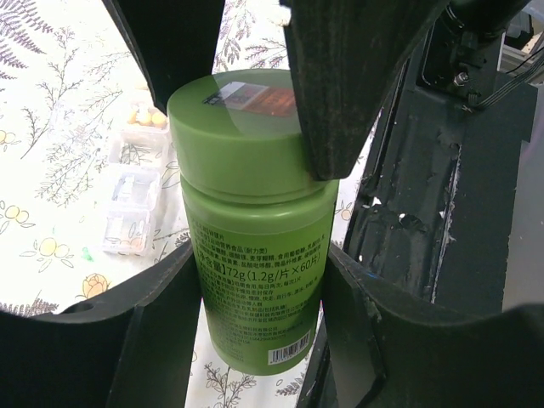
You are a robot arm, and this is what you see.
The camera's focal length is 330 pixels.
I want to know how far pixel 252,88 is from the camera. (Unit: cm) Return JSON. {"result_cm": 9.6}
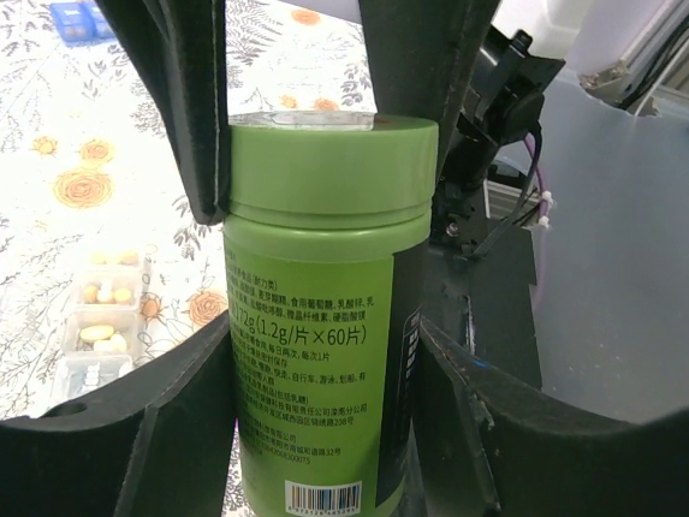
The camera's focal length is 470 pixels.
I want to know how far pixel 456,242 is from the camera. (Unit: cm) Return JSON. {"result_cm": 40.6}
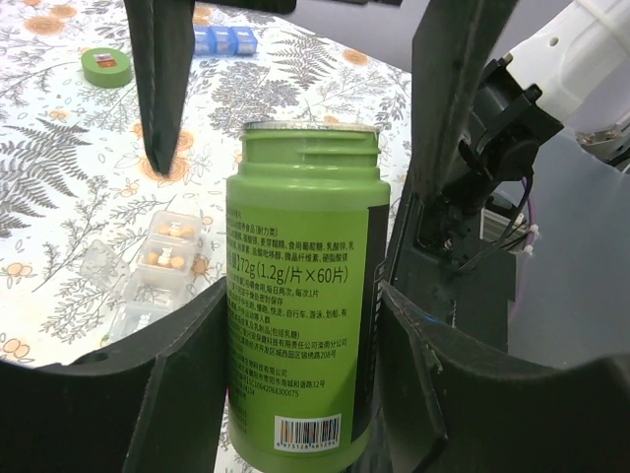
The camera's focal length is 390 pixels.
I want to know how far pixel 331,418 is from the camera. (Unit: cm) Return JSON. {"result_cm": 10.9}
